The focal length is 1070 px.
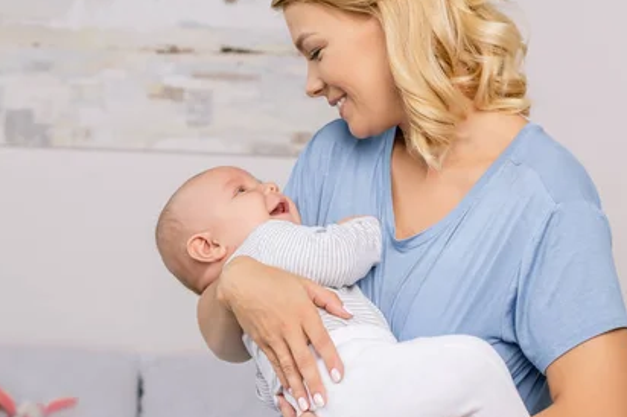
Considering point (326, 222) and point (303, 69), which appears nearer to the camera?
point (326, 222)

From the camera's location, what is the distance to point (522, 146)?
1300 mm

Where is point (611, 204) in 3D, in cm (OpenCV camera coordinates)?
(93, -1, 339)

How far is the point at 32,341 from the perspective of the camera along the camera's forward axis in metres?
3.58

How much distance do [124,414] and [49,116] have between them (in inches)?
40.9

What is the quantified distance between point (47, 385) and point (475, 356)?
246 cm

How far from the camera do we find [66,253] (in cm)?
361

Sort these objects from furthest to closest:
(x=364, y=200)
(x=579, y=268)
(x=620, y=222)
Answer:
(x=620, y=222) > (x=364, y=200) > (x=579, y=268)

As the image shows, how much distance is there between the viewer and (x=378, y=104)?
1.36 meters

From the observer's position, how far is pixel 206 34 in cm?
363

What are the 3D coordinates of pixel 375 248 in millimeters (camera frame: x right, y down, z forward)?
(78, 51, 1362)

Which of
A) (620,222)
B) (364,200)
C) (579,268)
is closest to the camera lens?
(579,268)

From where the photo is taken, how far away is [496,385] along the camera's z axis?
1.20 m

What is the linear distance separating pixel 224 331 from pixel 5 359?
219cm

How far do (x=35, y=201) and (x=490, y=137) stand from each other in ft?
8.33

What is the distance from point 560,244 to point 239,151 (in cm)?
248

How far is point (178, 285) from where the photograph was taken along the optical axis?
362 cm

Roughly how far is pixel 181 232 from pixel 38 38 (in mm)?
2277

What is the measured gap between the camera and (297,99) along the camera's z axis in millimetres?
3662

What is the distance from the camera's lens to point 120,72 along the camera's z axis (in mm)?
3619

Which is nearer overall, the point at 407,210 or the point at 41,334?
the point at 407,210

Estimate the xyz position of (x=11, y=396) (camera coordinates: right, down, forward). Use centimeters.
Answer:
(-96, 60, 336)

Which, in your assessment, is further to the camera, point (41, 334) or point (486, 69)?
point (41, 334)
